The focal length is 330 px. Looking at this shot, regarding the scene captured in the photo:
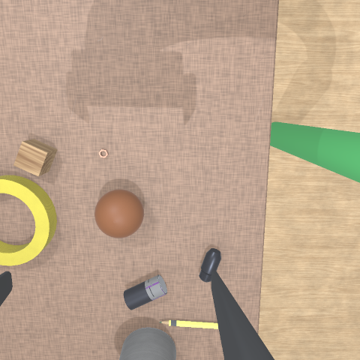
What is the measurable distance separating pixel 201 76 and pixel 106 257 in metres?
0.254

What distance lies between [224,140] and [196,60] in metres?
0.097

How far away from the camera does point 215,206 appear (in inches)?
15.96

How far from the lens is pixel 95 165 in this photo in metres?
0.396

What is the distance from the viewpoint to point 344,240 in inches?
50.47

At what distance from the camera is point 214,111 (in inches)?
15.00

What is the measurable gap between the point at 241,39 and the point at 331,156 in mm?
381

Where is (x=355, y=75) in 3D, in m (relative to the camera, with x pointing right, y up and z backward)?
(0.619, 0.369, -1.150)

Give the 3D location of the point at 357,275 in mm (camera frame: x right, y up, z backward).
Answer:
(713, -384, -1313)

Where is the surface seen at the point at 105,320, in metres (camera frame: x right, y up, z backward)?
(-0.100, -0.191, -0.441)

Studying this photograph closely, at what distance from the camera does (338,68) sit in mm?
1145

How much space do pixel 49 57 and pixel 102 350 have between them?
1.269 feet

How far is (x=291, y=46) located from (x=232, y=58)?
892mm

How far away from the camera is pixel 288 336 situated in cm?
137.5

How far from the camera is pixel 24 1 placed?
358 mm

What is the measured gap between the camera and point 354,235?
50.25 inches

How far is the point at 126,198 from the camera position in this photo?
36.0cm
